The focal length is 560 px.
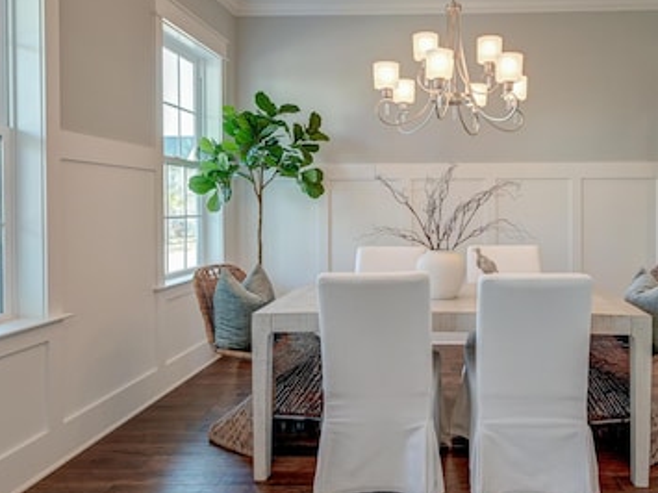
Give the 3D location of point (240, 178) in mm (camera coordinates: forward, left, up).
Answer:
(4884, 717, 587)

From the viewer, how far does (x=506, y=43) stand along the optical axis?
14.4ft

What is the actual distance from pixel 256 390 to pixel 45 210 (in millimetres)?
1224

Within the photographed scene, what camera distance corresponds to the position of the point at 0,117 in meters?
2.63

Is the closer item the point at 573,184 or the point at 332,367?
the point at 332,367

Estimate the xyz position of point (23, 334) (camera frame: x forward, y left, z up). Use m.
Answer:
(2.62, 1.24, -0.35)

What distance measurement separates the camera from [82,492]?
2.62 meters

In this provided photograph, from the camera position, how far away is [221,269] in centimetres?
330

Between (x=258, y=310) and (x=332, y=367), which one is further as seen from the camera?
(x=258, y=310)

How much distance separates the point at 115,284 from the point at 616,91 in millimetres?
3949

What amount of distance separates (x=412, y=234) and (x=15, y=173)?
9.64 feet

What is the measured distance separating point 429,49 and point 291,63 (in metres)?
2.40

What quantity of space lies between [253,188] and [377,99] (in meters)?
1.31

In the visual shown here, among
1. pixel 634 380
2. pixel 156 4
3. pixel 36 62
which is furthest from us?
pixel 156 4

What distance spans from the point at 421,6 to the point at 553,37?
3.74 feet

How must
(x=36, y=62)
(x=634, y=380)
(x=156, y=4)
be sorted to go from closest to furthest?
1. (x=634, y=380)
2. (x=36, y=62)
3. (x=156, y=4)

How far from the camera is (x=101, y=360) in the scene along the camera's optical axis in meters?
3.18

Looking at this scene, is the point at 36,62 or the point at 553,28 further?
the point at 553,28

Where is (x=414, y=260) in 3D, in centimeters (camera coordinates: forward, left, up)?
(349, -55, -8)

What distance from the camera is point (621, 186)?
14.2 feet

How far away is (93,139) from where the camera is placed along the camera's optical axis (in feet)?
10.0

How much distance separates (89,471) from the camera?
110 inches

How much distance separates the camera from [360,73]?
15.3 feet
